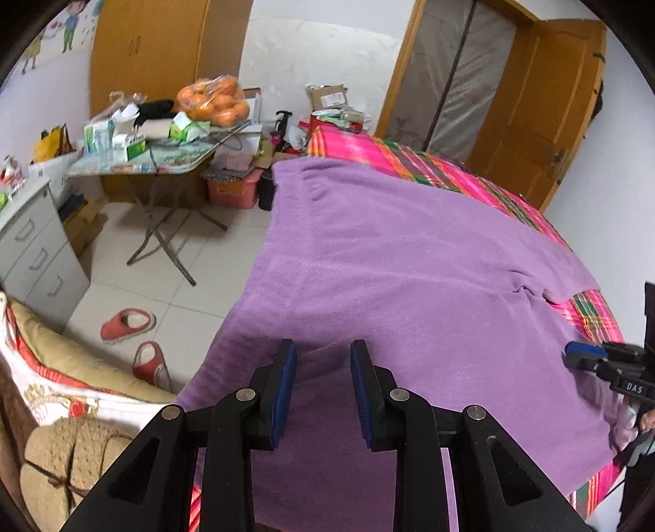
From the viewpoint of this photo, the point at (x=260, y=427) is 6.3 centimetres away.
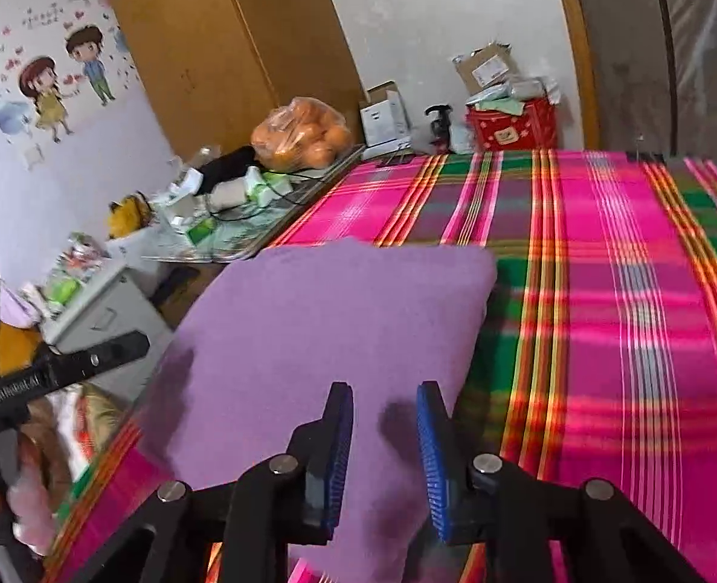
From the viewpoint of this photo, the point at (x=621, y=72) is 106.7 centimetres away.
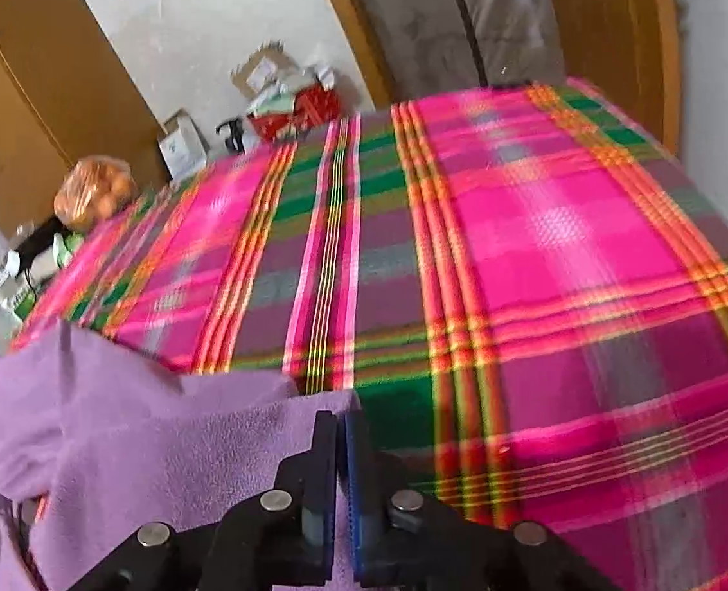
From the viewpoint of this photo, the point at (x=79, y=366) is 24.9 centimetres away.
